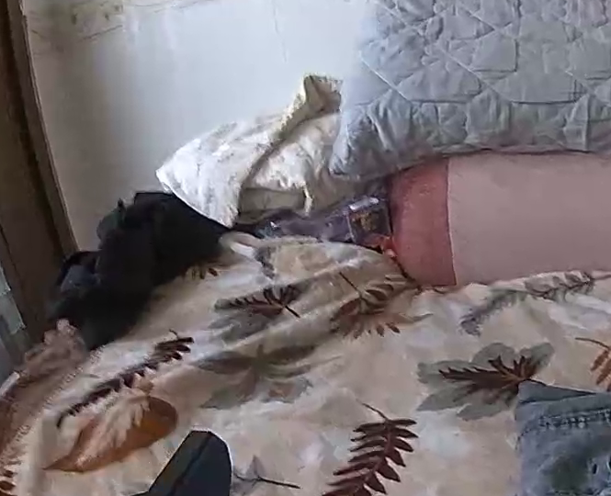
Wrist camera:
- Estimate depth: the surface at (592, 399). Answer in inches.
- 16.5 inches.
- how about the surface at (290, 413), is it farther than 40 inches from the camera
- No.
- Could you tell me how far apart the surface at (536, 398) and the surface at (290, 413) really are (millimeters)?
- 245 millimeters.
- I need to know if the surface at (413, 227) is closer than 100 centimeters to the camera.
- Yes.
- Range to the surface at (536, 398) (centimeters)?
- 46.0 centimeters.
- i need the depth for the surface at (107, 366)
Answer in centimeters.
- 72.8 centimeters.
